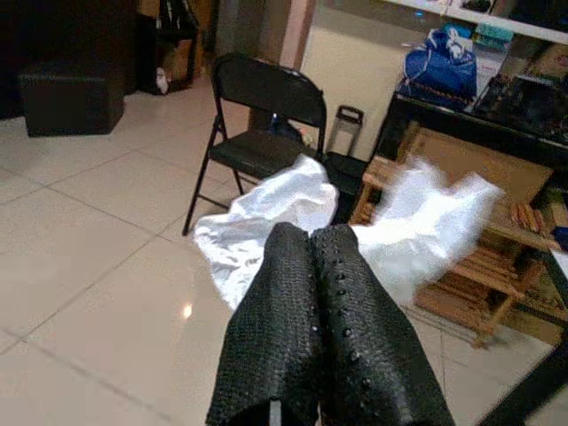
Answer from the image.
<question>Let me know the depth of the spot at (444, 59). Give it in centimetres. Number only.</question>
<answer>135.2</answer>
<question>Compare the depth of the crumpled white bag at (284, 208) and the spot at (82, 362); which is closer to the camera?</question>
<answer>crumpled white bag at (284, 208)</answer>
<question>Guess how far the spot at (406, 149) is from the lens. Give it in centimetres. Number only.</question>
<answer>126.5</answer>
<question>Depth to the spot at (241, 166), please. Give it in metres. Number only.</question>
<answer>1.164</answer>
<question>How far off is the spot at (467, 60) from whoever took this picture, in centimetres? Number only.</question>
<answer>137.1</answer>
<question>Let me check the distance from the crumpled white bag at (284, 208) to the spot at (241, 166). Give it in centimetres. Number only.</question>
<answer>104.4</answer>
